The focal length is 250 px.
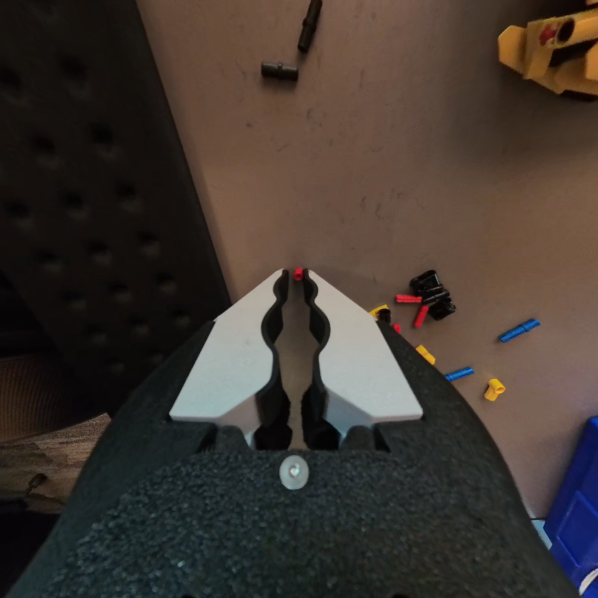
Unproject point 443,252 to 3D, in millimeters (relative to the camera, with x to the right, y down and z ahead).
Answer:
(86, -28, 148)

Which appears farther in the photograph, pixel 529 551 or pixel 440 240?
pixel 440 240

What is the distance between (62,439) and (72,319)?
1.73 meters

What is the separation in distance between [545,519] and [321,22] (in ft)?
1.58

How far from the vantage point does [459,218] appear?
0.459 ft

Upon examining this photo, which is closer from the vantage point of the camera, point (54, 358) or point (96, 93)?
point (96, 93)

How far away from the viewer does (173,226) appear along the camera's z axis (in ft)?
0.41

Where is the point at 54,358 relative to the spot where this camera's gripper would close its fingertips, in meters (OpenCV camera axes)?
(-0.206, 0.065, 0.059)

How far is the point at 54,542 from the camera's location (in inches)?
1.73

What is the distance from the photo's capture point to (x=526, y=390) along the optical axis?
7.74 inches

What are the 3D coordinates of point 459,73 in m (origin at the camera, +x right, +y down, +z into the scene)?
(0.072, -0.101, 0.112)

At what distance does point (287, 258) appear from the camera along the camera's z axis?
15.0cm

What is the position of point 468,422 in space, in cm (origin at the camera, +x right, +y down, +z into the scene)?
(4.2, 3.1, 6.2)

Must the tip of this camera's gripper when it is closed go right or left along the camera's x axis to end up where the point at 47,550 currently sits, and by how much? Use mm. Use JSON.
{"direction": "left", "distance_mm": 42}

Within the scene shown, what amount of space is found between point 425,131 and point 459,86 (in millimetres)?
21

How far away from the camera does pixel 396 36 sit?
107 mm

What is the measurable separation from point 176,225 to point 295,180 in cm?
6.5

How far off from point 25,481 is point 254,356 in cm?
233.8

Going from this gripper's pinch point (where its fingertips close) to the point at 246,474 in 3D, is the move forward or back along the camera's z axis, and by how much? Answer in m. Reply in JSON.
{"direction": "back", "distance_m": 0.103}

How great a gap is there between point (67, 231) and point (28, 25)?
0.07 meters

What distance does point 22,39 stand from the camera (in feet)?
0.30

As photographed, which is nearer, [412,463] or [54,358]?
[412,463]

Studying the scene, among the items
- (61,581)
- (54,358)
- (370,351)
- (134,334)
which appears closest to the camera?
(61,581)

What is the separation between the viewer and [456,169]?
12.9cm

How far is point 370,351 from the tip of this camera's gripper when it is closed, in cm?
8.1

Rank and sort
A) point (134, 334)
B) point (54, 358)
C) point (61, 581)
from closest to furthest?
1. point (61, 581)
2. point (134, 334)
3. point (54, 358)

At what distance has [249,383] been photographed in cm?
7.2
